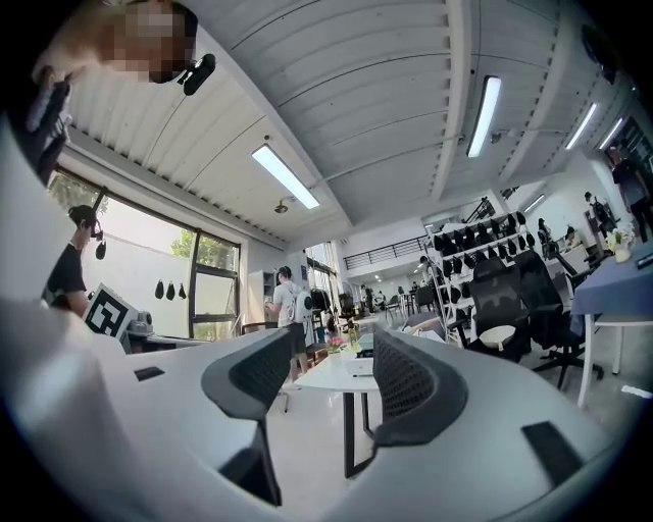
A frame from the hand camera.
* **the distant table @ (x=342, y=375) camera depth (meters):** 0.60
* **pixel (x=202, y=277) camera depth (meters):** 2.33
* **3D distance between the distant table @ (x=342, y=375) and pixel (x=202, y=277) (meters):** 2.90
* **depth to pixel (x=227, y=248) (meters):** 2.92
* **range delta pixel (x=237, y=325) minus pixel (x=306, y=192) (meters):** 0.69
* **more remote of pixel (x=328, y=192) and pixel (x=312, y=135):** pixel (x=328, y=192)
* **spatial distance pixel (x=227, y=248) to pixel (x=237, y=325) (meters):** 1.59
